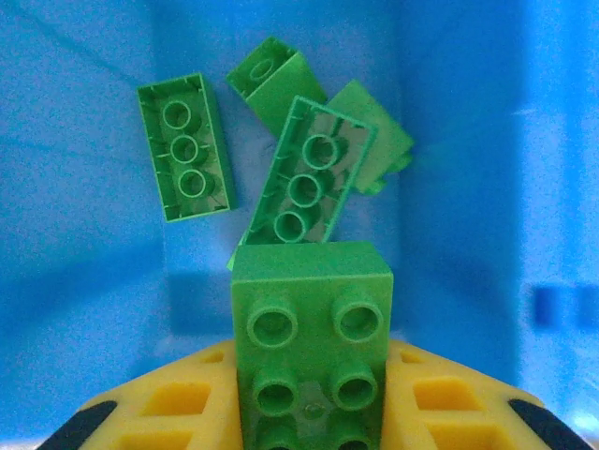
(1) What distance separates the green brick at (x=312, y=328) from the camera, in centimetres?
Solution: roughly 7.5 cm
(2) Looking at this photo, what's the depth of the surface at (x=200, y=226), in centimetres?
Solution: roughly 19.4 cm
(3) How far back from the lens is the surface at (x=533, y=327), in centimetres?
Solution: roughly 8.4 cm
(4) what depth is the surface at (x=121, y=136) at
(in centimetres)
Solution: roughly 15.3 cm
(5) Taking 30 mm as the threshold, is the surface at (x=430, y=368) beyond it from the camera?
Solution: yes
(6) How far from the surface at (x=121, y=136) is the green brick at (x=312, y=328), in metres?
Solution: roughly 0.126 m
